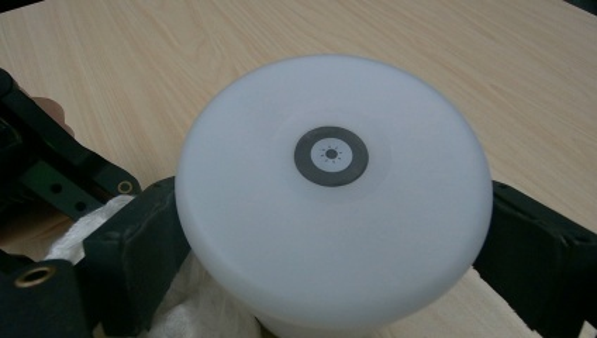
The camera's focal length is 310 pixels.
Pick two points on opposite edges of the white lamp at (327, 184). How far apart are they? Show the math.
Physical span ≈ 7.8 cm
Edge pixels: (229, 86), (439, 297)
Span in pixels = √((439 - 229)² + (297 - 86)²) = 298 px
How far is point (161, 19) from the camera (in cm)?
32.6
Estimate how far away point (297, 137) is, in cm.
8.3
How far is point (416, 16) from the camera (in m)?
0.32
